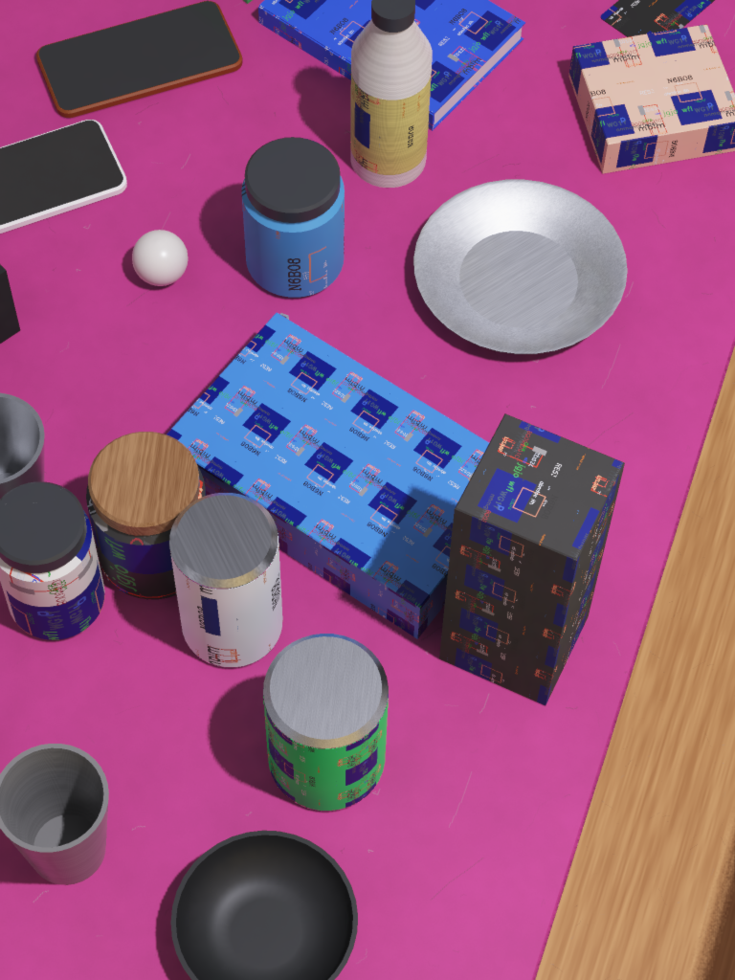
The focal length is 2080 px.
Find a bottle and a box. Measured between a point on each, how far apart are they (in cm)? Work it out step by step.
Bottle: pixel (389, 96), depth ≈ 145.2 cm
Box: pixel (654, 98), depth ≈ 154.2 cm
Difference in the image plane ≈ 19.7 cm
Depth difference = 154.2 - 145.2 = 9.0 cm
Total distance = sqrt(difference in the image plane^2 + depth difference^2) = sqrt(19.7^2 + 9.0^2) = 21.7 cm
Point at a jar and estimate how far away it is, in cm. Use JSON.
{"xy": [49, 561], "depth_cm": 126.5}
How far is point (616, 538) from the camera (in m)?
1.399
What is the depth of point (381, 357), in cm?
146.8
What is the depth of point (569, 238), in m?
1.511
